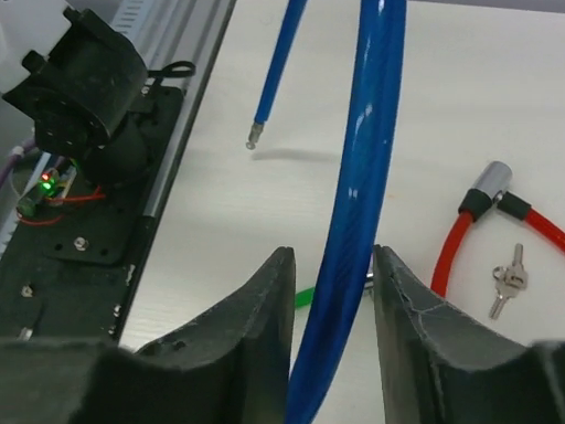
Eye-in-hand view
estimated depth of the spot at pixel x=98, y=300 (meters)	0.405
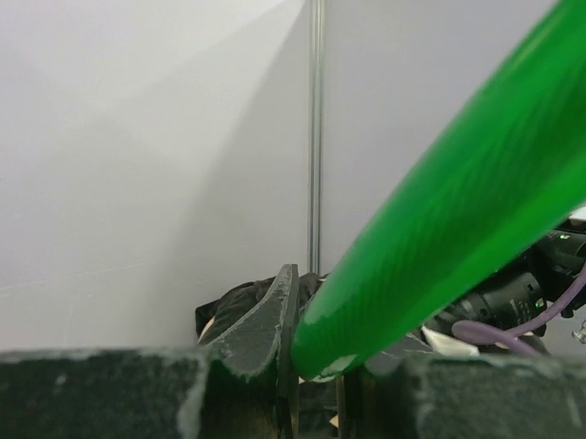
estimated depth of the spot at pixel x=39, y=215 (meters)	0.667
